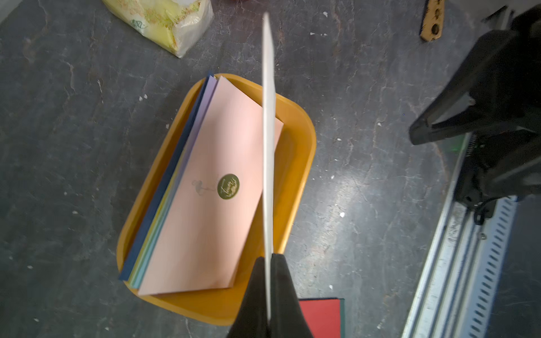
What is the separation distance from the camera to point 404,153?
324mm

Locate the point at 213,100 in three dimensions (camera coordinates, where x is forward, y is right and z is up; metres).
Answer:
(0.206, -0.062, 0.063)

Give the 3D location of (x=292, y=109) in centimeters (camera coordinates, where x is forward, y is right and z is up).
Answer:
(23.9, 2.9, 6.2)

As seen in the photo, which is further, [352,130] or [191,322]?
[352,130]

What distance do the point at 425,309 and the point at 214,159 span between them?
38.2 centimetres

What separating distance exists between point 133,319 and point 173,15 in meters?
0.372

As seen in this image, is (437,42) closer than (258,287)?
No

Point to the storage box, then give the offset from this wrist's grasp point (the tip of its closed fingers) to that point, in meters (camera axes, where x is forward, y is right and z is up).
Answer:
[301, 152], offset (0.156, 0.042, 0.062)

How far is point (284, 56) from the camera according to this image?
31.4cm

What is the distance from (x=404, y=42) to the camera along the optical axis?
355 mm

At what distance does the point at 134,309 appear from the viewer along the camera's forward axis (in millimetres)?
240

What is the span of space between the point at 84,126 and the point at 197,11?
21.4cm

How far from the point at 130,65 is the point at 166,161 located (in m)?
0.175

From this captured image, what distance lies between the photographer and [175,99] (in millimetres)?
280

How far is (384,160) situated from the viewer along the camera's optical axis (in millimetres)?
317

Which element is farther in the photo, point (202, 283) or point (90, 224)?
point (90, 224)

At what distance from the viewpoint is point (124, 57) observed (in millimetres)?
277

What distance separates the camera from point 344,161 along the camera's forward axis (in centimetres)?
30.7
